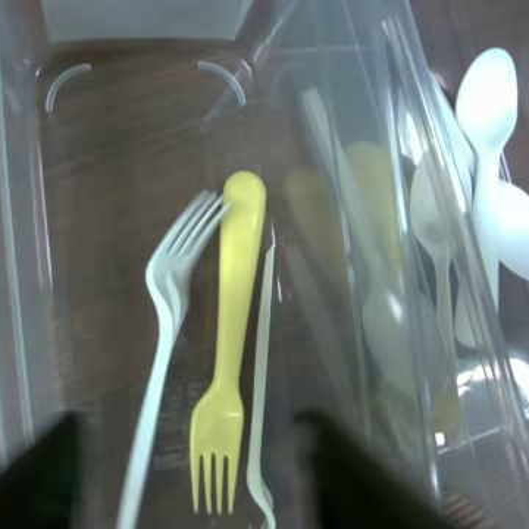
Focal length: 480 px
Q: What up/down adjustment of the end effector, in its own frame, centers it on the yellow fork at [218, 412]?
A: Down by 9.5 centimeters.
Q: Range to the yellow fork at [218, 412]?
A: 23.4 centimeters.
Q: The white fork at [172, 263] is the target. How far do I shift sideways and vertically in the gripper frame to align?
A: Left by 1.4 centimeters / down by 3.2 centimeters.
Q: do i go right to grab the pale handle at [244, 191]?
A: Yes.
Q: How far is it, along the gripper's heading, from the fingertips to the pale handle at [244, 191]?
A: 16.2 centimeters.
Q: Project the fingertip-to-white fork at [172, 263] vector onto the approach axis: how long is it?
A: 14.3 centimeters.
